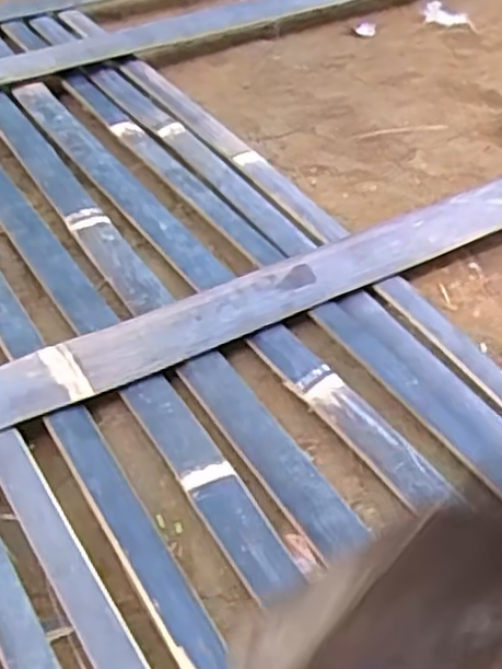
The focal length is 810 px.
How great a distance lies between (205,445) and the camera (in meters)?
0.506

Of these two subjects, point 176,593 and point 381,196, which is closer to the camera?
point 176,593

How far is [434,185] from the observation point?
754mm

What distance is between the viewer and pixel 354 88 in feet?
2.862

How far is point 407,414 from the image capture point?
1.804 feet

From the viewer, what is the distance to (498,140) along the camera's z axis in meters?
0.822

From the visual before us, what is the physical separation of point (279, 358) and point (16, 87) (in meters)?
0.423

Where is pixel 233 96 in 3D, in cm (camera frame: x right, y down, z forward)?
(-1.9, -24.9, 84.5)

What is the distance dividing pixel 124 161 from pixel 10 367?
0.294 meters

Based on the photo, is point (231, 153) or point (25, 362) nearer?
point (25, 362)

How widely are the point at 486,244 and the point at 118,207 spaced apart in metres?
0.310

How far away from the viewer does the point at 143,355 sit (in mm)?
539

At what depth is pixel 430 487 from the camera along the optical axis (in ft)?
1.625

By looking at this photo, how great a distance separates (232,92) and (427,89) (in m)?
0.214

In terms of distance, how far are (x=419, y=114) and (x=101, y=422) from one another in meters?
0.509

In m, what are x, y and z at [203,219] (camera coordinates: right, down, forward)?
(-0.040, -0.097, 0.679)

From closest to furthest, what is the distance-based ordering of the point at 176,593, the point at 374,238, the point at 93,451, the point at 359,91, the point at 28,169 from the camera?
the point at 176,593 → the point at 93,451 → the point at 374,238 → the point at 28,169 → the point at 359,91

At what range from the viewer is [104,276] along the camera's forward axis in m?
0.620

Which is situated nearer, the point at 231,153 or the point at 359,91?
the point at 231,153

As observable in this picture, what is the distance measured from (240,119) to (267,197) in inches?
6.18

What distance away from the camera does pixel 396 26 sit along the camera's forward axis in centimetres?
99.9

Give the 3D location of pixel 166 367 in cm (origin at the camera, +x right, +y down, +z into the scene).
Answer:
(-5.7, 2.2, 54.3)

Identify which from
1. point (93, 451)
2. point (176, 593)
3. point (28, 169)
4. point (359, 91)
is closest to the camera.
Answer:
point (176, 593)
